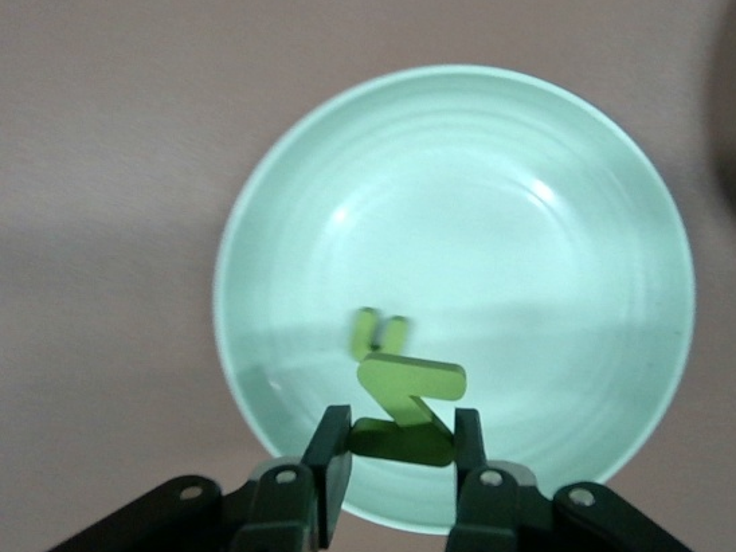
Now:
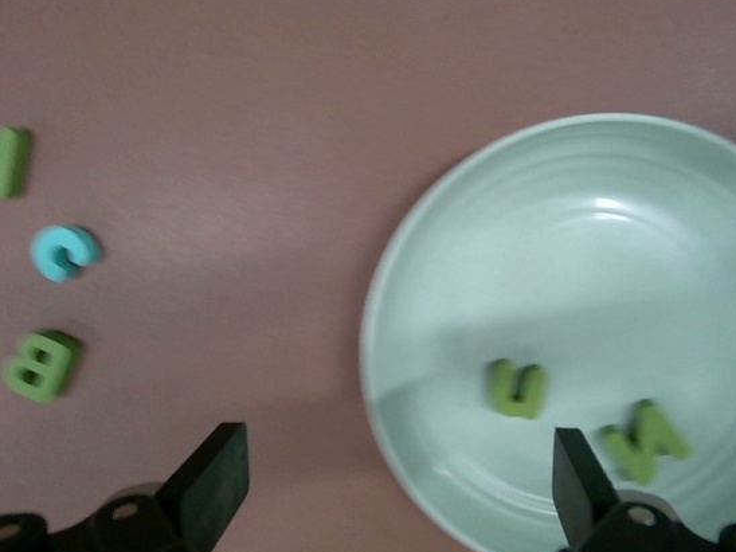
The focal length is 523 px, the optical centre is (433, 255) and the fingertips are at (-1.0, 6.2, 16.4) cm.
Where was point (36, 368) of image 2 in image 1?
out of view
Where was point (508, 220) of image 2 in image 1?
[385, 169]
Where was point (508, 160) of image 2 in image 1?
[384, 105]
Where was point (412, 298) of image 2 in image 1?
[277, 238]
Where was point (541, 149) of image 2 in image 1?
[420, 98]
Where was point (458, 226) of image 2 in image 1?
[331, 169]
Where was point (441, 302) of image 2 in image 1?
[309, 246]
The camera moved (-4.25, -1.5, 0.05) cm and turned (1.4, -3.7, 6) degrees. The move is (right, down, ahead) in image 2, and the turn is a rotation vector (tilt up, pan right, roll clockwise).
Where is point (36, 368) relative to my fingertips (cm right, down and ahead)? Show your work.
Match in image 1: out of view, so can't triangulate
Depth ≈ 23.9 cm
Right of the camera ≈ -18.4 cm
Down from the camera ≈ 5.2 cm
Offset = (right, down, depth) - fingertips = (-18.4, 5.2, 23.9) - (-1.0, 6.2, 16.4) = (-17.4, -1.0, 7.5) cm
Is that point where the fingertips would close? no
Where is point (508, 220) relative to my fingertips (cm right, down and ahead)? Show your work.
Match in image 1: (385, 169)
Lens distortion: small
Corrected for the turn = (385, 169) rotated by (-1.4, 3.7, -6) degrees = (411, 186)
Shift in x = 411 - 508 = -97 px
Pixels from centre = 411 - 433 = -22 px
Depth = (focal length × move right - pixels from centre × move ahead) / shift = (523 × (-4.25) - (-22) × 0.05) / (-97) = (-2222.75 - (-1.1)) / (-97) = -2221.65 / (-97) = 22.9 cm
Right of the camera = (x - centre x) × depth / focal length = (508 - 433) × 22.9 / 523 = 3.3 cm
Down from the camera = (y - centre y) × depth / focal length = (220 - 255) × 22.9 / 523 = -1.5 cm
Offset = (right, down, depth) - fingertips = (3.3, -1.5, 22.9) - (-1.0, 6.2, 16.4) = (4.3, -7.7, 6.5) cm
Is that point where the fingertips would close? no
